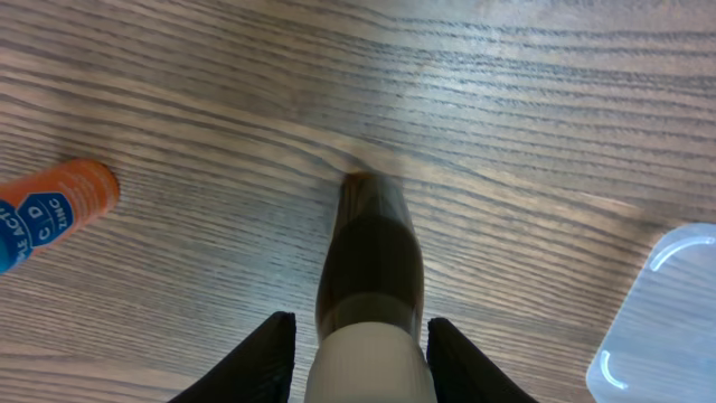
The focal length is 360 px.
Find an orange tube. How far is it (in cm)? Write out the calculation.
Pixel: (63, 196)
Edge pixels: (29, 176), (64, 237)
Size in pixels = sqrt((64 - 29)^2 + (237 - 176)^2) = 70 px
True size ≈ 2.6 cm
Distance = focal length * true size / size in pixels = 360 * 2.6 / 70 = 13.4 cm
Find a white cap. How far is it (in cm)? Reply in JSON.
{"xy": [369, 368], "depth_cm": 7.1}
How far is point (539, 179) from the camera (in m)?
0.17
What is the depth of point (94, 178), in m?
0.16
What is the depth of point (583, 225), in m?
0.18
